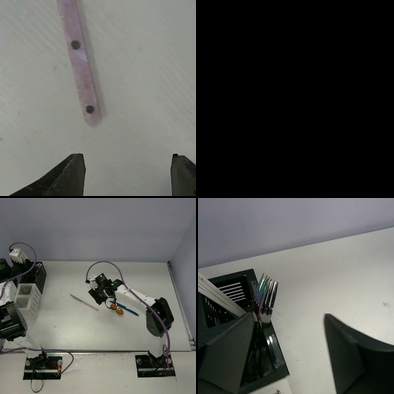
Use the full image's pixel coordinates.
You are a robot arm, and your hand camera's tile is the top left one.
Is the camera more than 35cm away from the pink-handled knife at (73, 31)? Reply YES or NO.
NO
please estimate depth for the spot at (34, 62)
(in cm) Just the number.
23.3
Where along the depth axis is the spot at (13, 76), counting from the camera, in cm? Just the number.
23.6
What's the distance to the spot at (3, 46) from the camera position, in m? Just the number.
0.231
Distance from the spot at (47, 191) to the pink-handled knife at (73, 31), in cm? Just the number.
14.8
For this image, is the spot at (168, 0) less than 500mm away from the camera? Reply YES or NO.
YES
